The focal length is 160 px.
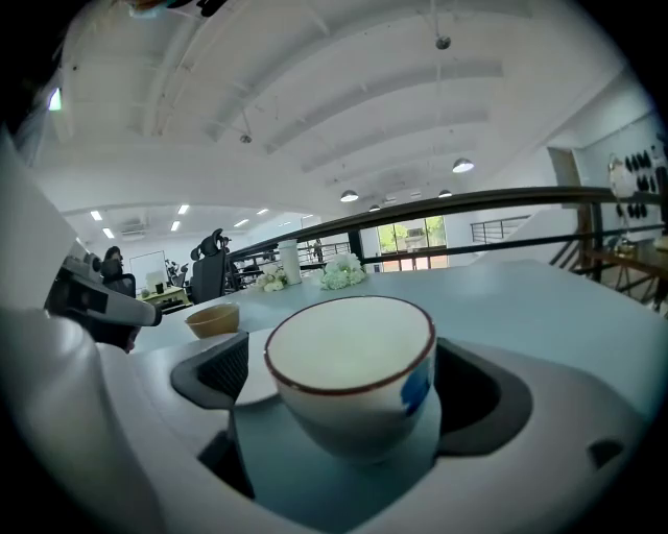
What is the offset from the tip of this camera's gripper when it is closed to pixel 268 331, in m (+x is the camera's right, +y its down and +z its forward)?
(-0.104, 0.059, 0.133)

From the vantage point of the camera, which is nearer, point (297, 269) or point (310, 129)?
point (297, 269)

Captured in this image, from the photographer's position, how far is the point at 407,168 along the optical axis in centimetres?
439.2

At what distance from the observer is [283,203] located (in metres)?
4.208

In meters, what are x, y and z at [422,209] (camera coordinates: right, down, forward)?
(0.362, -0.229, 0.592)

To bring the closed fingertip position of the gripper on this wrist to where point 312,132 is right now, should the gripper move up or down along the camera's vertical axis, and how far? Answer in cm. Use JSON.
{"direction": "up", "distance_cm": 312.7}

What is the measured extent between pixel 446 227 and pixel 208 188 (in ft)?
25.498

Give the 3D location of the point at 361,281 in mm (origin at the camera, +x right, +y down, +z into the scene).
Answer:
(86, 57, 513)

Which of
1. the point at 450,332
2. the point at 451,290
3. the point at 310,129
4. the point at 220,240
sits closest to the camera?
the point at 450,332

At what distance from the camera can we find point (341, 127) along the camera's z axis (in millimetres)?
3004

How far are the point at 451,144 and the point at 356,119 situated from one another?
2710mm

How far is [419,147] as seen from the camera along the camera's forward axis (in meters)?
3.490

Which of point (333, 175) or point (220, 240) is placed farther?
point (333, 175)

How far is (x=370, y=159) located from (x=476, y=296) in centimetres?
509.4

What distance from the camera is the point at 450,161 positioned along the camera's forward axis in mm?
3692

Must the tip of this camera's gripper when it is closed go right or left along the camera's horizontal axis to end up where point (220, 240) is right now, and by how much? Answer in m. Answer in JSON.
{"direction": "left", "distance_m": 0.813}

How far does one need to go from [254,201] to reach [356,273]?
13.043 feet

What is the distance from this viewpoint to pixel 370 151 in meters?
3.847

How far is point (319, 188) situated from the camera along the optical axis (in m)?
5.301

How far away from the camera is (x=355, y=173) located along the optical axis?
15.450 feet

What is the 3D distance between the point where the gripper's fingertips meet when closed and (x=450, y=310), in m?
0.219

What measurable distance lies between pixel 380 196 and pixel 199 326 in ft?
21.994

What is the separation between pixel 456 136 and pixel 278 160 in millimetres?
4800

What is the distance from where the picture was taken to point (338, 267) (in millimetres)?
482

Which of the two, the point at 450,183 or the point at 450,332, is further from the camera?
the point at 450,183

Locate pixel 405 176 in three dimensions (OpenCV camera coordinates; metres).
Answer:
(2.398, -2.988, 4.755)

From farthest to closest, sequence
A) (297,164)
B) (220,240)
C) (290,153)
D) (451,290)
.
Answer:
(297,164) → (290,153) → (220,240) → (451,290)
